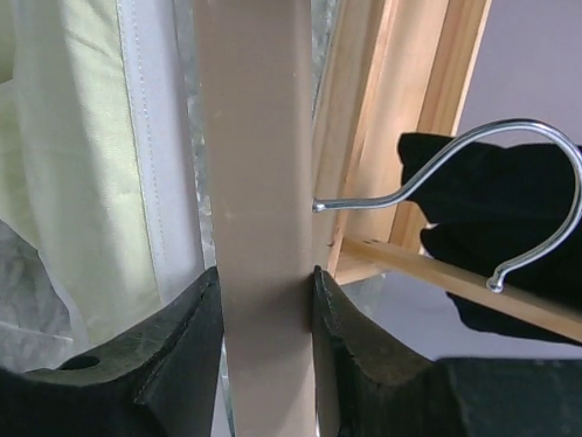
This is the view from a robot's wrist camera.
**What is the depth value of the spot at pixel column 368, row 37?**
39.7cm.

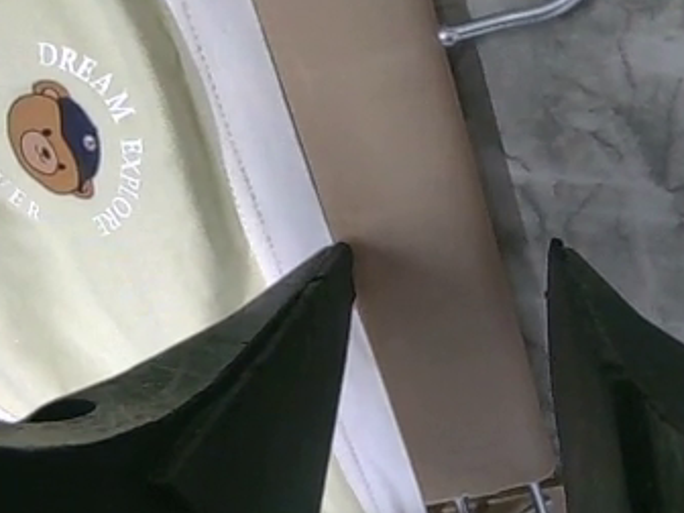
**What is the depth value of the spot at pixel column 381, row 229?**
15.3cm.

